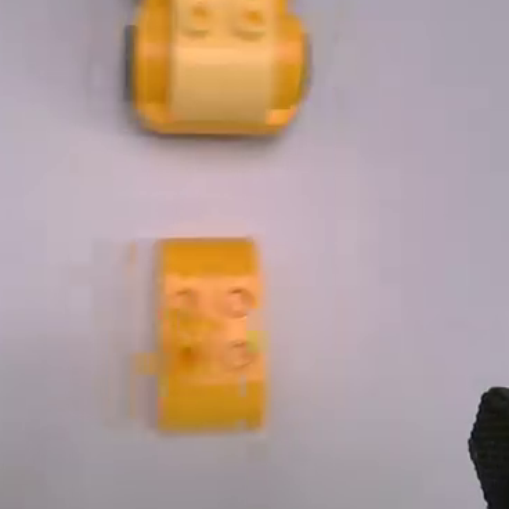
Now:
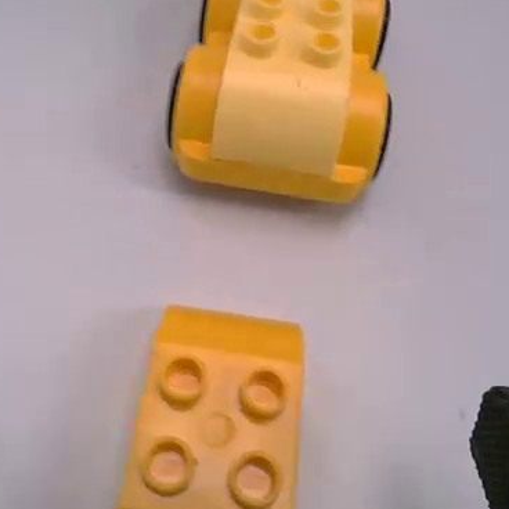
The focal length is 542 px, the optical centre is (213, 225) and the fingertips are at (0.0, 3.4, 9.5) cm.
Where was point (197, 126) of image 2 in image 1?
[153, 91]
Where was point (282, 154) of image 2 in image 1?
[226, 110]
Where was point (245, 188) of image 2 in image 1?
[196, 133]
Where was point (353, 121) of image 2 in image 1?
[278, 70]
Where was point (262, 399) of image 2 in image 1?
[236, 304]
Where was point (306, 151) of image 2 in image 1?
[244, 107]
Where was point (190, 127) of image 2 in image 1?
[147, 92]
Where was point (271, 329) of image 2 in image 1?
[235, 249]
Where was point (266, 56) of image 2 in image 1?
[206, 37]
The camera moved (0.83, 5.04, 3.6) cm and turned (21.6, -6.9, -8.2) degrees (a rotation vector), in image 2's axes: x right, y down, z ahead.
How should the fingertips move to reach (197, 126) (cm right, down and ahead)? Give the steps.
In image 1: (153, 91)
Lens distortion: small
Without the rotation = (153, 91) rotated by (-21.6, 6.9, 8.2) degrees = (224, 296)
Disparity in y = 296 − 126 = 170 px
Pixels from centre = 296 − 225 = 71 px
Depth = (focal length × move down − pixels from centre × move ahead) ÷ disparity = (542 × 5.04 − 71 × 3.6) ÷ 170 = (2731.68 − 255.6) ÷ 170 = 2476.08 ÷ 170 = 14.6 cm
Right of the camera = (x − centre x) × depth ÷ focal length = (197 − 213) × 14.6 ÷ 542 = -0.4 cm
Down from the camera = (y − centre y) × depth ÷ focal length = (126 − 225) × 14.6 ÷ 542 = -2.7 cm
Offset = (right, down, depth) − fingertips = (-0.4, -2.7, 14.6) − (0.0, 3.4, 9.5) = (-0.4, -6.1, 5.1) cm
Would the fingertips close on that exact spot? no
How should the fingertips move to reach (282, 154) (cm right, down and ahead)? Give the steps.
In image 1: (226, 110)
Lens distortion: small
Without the rotation = (226, 110) rotated by (-21.6, 6.9, 8.2) degrees = (294, 324)
Disparity in y = 324 − 154 = 170 px
Pixels from centre = 324 − 225 = 99 px
Depth = (focal length × move down − pixels from centre × move ahead) ÷ disparity = (542 × 5.04 − 99 × 3.6) ÷ 170 = (2731.68 − 356.4) ÷ 170 = 2375.28 ÷ 170 = 14.0 cm
Right of the camera = (x − centre x) × depth ÷ focal length = (282 − 213) × 14.0 ÷ 542 = 1.8 cm
Down from the camera = (y − centre y) × depth ÷ focal length = (154 − 225) × 14.0 ÷ 542 = -1.8 cm
Offset = (right, down, depth) − fingertips = (1.8, -1.8, 14.0) − (0.0, 3.4, 9.5) = (1.8, -5.2, 4.5) cm
Would the fingertips close on that exact spot? no
